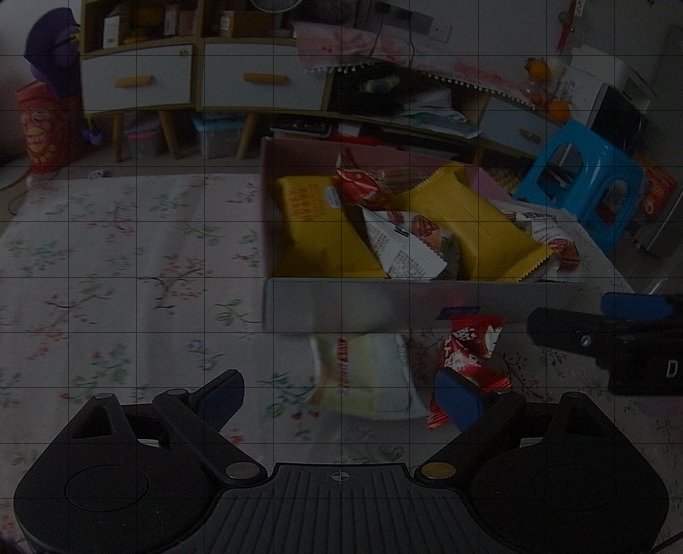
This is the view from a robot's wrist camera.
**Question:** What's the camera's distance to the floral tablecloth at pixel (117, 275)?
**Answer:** 20.7 cm

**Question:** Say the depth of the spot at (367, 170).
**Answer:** 33.6 cm

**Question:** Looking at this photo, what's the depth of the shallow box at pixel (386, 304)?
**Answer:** 19.2 cm

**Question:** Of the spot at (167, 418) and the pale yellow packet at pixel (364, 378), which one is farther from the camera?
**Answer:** the pale yellow packet at pixel (364, 378)

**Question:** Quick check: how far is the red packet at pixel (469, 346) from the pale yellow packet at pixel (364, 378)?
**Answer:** 6.4 cm

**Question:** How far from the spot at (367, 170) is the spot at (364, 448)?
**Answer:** 26.8 cm

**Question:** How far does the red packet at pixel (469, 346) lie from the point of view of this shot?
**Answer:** 17.7 cm

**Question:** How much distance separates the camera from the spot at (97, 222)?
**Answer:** 24.0 cm

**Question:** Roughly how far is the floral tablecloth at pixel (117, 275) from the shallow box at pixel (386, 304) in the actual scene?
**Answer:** 19.2 cm

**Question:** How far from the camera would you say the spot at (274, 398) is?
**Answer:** 17.1 cm

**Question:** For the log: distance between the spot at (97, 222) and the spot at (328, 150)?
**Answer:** 23.2 cm

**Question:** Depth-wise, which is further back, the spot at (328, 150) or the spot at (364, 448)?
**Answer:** the spot at (328, 150)

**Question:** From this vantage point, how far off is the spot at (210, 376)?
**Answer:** 17.2 cm

